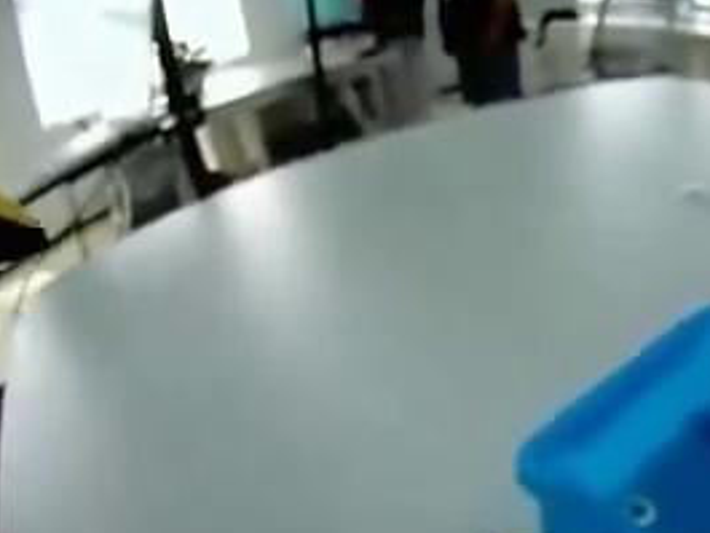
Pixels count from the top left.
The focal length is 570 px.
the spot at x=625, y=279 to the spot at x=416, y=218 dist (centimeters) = 20.1
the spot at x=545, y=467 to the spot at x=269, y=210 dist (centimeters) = 48.9
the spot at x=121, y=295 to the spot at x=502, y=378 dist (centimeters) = 38.5
